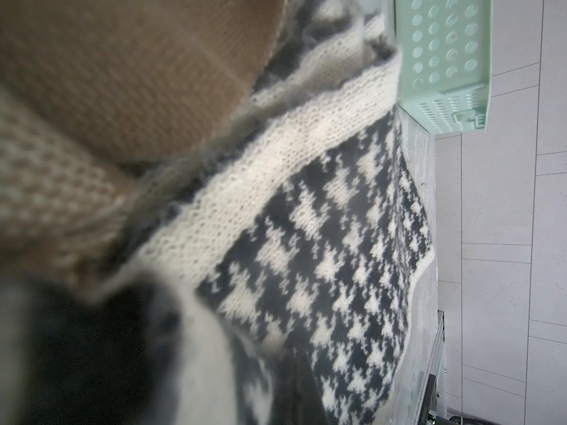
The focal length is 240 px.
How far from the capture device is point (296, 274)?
9.9 centimetres

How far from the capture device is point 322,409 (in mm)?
61

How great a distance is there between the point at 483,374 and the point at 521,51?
727mm

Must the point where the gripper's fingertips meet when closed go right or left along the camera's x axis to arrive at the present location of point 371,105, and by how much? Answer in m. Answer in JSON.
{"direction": "right", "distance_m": 0.035}

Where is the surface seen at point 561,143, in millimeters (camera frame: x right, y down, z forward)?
(569, -131, 455)

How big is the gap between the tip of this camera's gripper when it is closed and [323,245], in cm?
4.3

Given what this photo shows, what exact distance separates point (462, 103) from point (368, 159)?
0.750 feet

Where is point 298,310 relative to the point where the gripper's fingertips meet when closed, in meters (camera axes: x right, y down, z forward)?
(0.001, -0.012, 0.008)

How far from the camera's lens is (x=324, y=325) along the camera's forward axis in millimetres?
117

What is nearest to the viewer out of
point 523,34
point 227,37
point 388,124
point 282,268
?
point 227,37

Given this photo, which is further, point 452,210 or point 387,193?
point 452,210

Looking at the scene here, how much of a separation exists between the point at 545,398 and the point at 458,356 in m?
0.176

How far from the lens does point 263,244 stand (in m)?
0.086

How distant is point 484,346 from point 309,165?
0.782 m

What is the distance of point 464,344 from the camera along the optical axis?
1.983ft

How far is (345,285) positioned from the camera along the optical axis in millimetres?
129

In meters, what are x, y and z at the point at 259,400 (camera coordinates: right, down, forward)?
(-0.007, 0.050, 0.067)

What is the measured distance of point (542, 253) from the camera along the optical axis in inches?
19.18

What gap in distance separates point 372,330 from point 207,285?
0.129 meters

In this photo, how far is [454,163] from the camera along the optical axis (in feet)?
1.870

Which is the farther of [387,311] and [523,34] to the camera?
[523,34]

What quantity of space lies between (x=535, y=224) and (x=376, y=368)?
23.47 inches

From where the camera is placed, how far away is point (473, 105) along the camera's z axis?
0.263 m

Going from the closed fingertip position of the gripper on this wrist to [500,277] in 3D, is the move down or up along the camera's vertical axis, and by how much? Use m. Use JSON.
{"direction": "down", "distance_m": 0.094}

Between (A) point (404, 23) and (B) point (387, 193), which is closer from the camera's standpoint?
(B) point (387, 193)

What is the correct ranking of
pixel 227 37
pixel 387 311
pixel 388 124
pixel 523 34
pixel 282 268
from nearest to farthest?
pixel 227 37 → pixel 282 268 → pixel 388 124 → pixel 387 311 → pixel 523 34

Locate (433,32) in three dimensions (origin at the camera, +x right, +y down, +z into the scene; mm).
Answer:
(150, -169, 232)
